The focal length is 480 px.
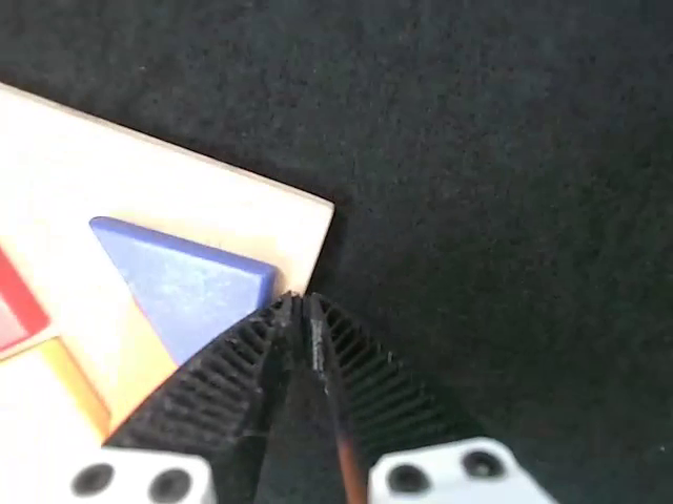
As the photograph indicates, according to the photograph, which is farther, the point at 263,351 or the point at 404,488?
the point at 263,351

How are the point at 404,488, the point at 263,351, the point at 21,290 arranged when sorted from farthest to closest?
the point at 21,290
the point at 263,351
the point at 404,488

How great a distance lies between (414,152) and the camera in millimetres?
121

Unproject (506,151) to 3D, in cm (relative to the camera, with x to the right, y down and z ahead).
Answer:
(4.4, -2.4, 12.1)

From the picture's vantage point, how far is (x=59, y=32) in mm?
114

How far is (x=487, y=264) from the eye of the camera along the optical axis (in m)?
0.128

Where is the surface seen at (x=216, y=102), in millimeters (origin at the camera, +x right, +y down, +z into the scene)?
(-28, -35, 118)

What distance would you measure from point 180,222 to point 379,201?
0.052 meters

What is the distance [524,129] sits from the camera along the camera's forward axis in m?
0.119

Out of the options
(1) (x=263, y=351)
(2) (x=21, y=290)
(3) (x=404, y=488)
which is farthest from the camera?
(2) (x=21, y=290)

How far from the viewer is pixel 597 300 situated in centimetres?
13.0

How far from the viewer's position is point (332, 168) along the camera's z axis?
12.2 centimetres

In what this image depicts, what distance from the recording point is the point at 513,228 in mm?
126

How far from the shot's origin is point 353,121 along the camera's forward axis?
0.119 metres

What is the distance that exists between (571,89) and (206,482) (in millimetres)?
116

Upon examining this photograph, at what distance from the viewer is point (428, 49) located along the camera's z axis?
0.115 meters

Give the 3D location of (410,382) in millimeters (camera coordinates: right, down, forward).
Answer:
(16, 28, 96)

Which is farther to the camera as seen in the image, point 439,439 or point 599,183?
point 599,183

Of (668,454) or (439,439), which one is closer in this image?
(439,439)

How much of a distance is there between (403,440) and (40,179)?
0.348ft

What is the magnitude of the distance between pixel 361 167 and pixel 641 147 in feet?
0.232

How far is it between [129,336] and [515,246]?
0.345 feet

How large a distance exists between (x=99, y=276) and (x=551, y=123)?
0.123m
